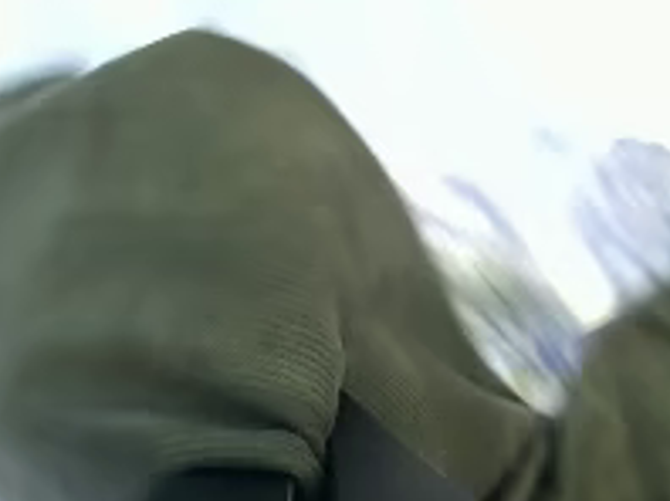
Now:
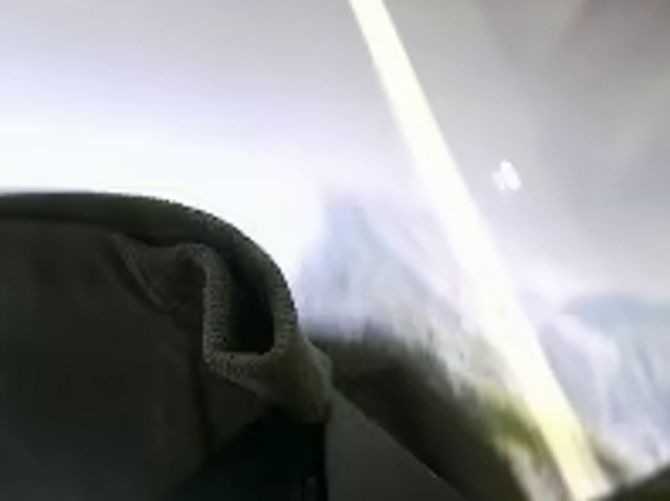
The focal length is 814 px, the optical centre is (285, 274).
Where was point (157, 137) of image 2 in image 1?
out of view
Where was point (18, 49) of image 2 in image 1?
out of view
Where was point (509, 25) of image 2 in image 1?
out of view
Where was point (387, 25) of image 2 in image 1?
out of view
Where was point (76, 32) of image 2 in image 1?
out of view
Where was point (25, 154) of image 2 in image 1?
out of view
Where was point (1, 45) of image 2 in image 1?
out of view
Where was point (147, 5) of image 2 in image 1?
out of view
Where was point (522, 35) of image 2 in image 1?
out of view
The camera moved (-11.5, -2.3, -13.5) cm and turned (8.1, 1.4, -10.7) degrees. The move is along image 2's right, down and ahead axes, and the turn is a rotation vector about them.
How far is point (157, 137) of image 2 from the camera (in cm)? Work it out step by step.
Same point in image 1: out of view, so can't triangulate
Estimated depth ≈ 62.6 cm
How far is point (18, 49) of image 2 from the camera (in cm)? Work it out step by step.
Same point in image 1: out of view, so can't triangulate
Estimated depth ≈ 61.5 cm
